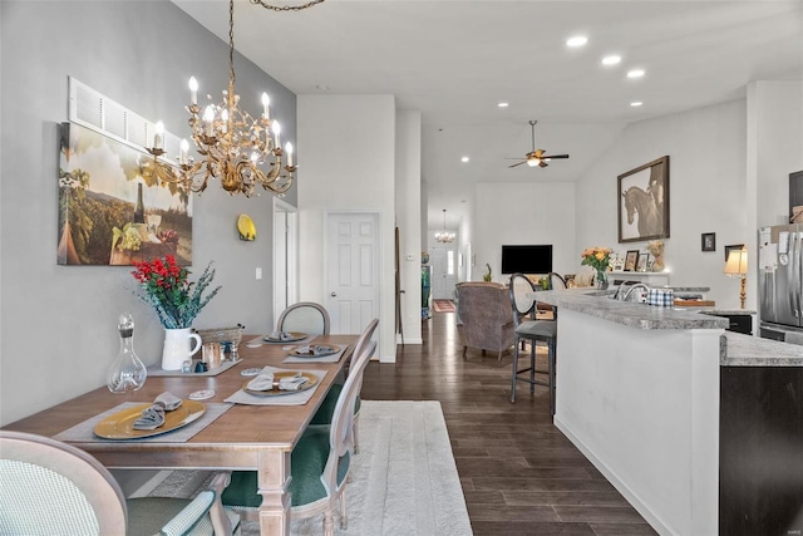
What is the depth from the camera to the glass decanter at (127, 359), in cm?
182.3
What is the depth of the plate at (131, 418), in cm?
145.4
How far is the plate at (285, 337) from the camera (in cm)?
299.0
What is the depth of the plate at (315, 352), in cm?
246.2
